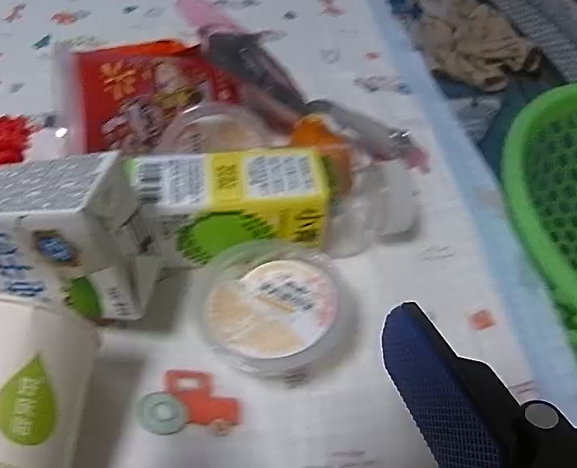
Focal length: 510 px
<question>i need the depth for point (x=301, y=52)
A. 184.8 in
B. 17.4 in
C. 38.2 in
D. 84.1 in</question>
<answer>B</answer>
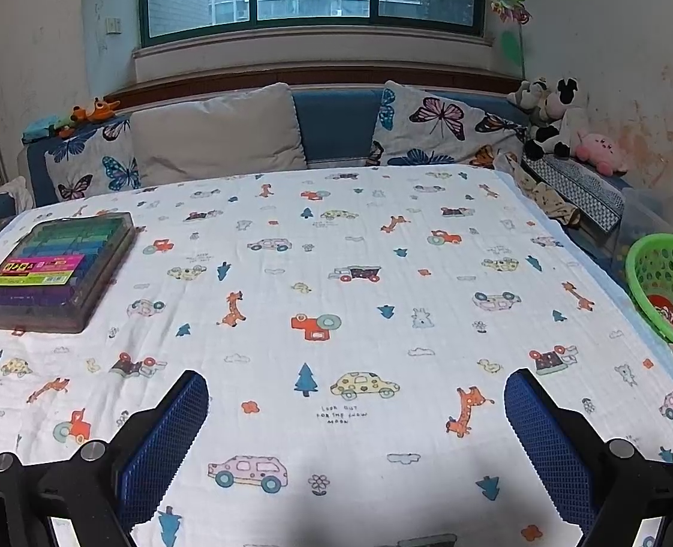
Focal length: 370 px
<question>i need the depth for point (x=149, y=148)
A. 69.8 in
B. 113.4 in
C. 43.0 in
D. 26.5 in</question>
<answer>C</answer>
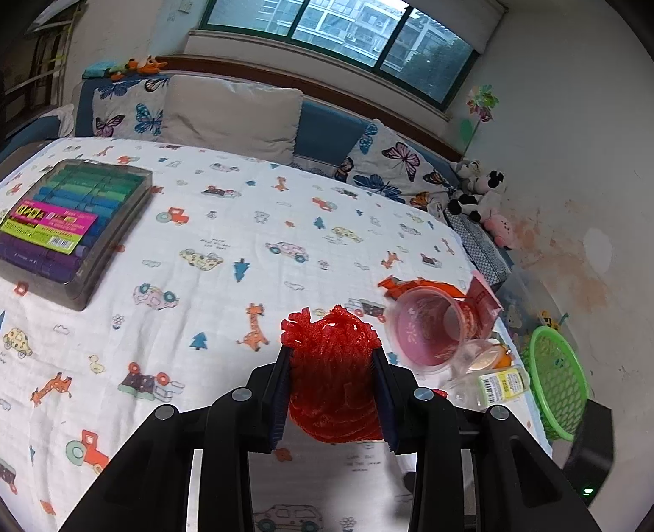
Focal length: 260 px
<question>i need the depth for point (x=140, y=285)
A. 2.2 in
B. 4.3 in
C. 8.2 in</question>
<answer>C</answer>
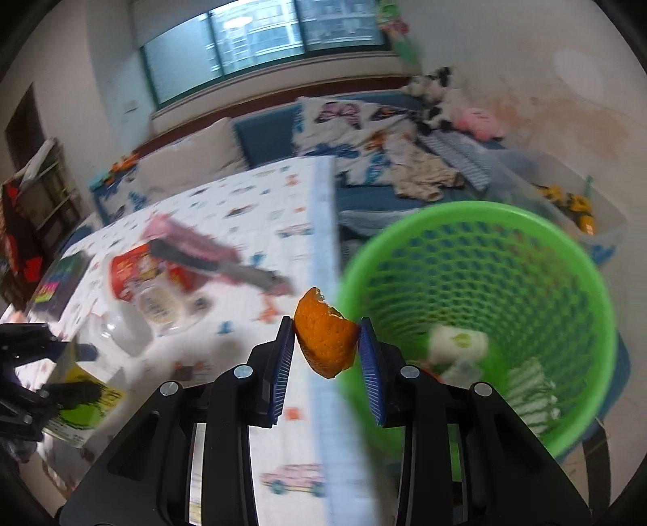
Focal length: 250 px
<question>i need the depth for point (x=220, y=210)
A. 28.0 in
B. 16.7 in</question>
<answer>B</answer>
